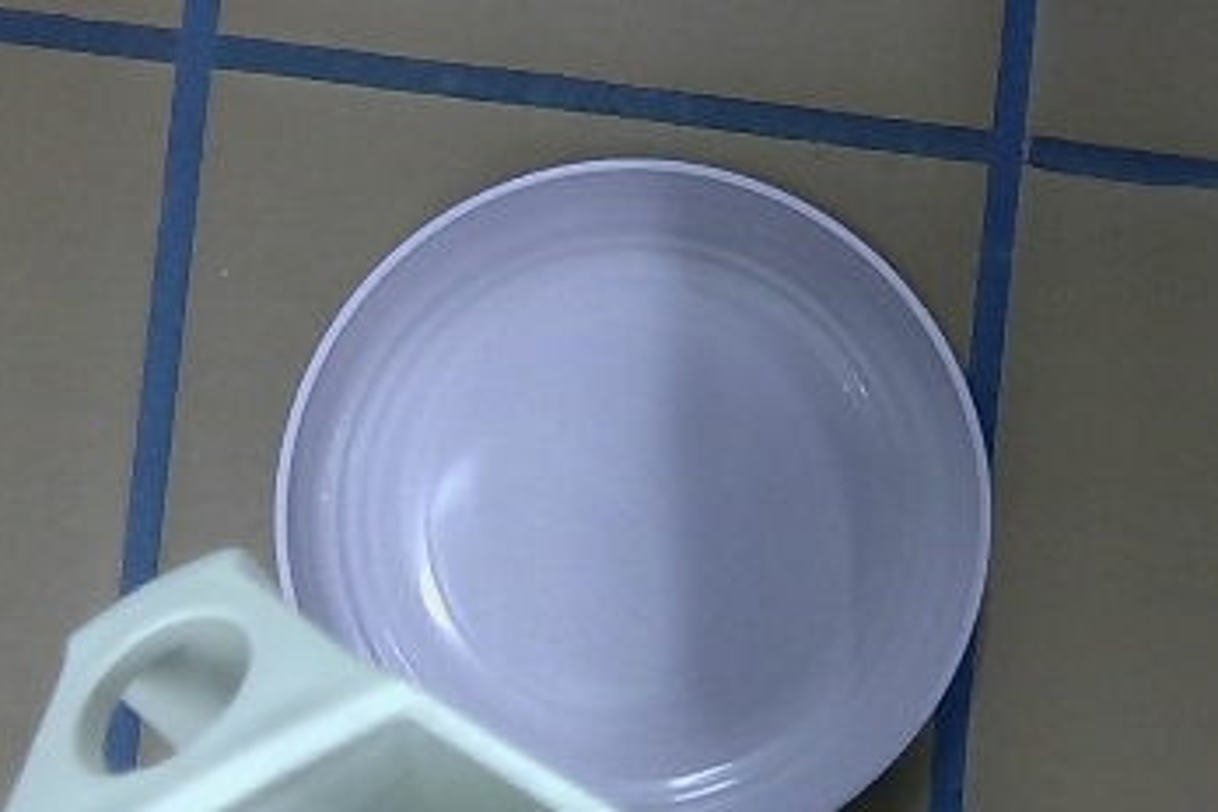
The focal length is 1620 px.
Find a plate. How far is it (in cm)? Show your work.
Position in the image: (628, 474)
Edge pixels: (357, 295), (962, 653)
Size in pixels = sqrt((962 - 357)^2 + (653 - 295)^2) = 703 px
Physical size: about 19.7 cm
Distance from the camera = focal length * physical size / size in pixels = 1620 * 19.7 / 703 = 45.4 cm
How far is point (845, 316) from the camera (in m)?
0.47
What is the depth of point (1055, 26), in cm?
48.8
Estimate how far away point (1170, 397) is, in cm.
49.0
